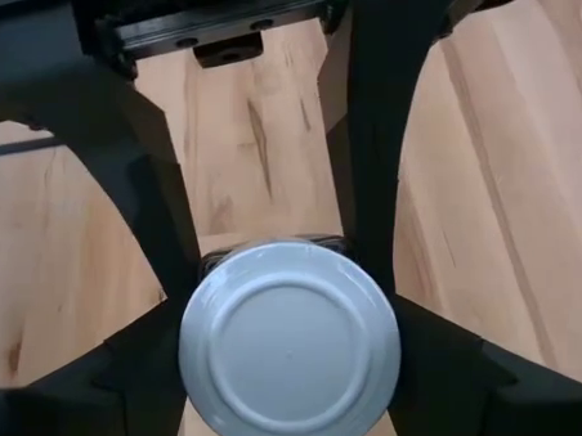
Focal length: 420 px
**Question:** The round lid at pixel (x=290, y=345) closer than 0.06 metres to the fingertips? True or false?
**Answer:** true

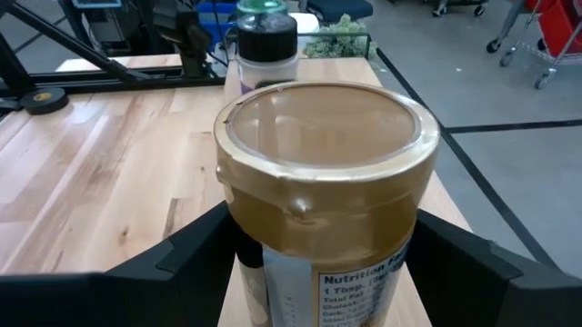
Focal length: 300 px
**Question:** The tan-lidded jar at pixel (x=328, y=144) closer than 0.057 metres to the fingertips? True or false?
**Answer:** true

